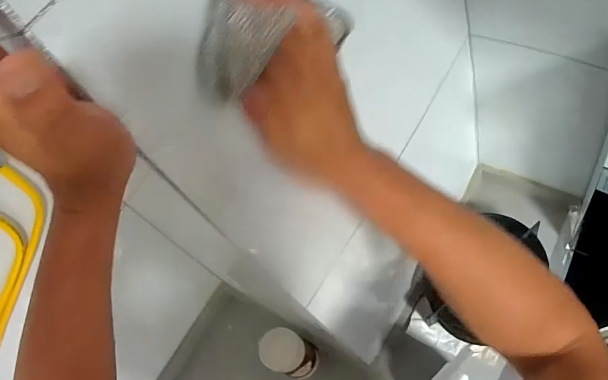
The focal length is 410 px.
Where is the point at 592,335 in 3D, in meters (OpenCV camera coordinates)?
(0.240, 0.114, 0.262)

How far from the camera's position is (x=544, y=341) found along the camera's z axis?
280 mm

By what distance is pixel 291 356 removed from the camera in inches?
29.17

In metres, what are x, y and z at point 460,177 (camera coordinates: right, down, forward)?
(0.347, -0.031, 0.870)

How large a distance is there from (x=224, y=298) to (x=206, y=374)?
19.3 cm

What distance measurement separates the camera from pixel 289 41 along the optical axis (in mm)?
288

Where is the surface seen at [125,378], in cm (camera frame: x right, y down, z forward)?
(-42.8, 44.2, 83.9)

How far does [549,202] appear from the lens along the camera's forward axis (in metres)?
0.819

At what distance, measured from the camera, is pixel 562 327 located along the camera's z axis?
0.908ft

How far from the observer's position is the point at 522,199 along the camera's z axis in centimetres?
84.6

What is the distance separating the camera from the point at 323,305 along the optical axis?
0.508 meters

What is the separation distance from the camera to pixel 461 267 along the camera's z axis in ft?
1.030

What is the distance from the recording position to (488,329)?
31.1 centimetres
